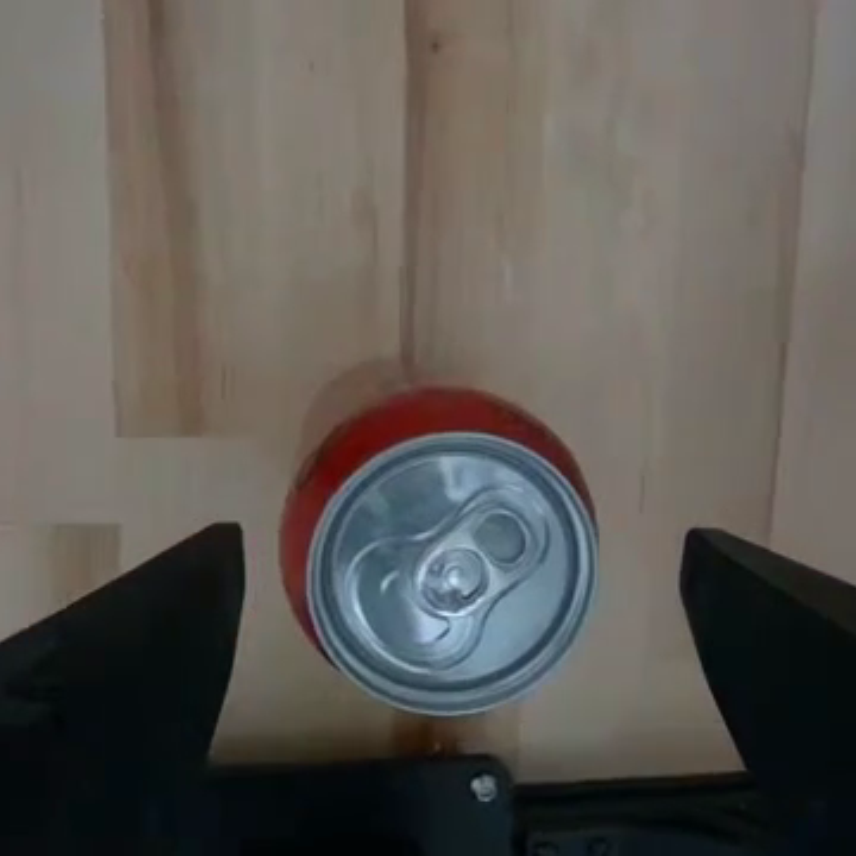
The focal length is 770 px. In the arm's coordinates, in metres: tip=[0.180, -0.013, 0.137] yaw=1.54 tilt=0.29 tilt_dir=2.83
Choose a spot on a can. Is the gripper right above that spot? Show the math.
Can: pixel (438, 514)
Going straight down, the gripper lands at: (456, 529)
Gap right in the picture ≈ -0.003 m
Gap up in the picture ≈ 0.002 m
Picture right, in the arm's axes = (cos(yaw), sin(yaw)) = (cos(1.54), sin(1.54)) = (0.031, 1.000)
Picture up, in the arm's axes = (-sin(yaw), cos(yaw)) = (-1.000, 0.031)
Move = gap right * picture right + gap up * picture up = -0.003 * (0.031, 1.000) + 0.002 * (-1.000, 0.031) = (-0.002, -0.003) m
New position = tip + move = (0.180, -0.013) + (-0.002, -0.003) = (0.178, -0.016) m
Distance to move = sqrt((-0.002)^2 + (-0.003)^2) = 0.004 m
Lined up (within 0.02 m)? 0.004 < 0.02, so yes
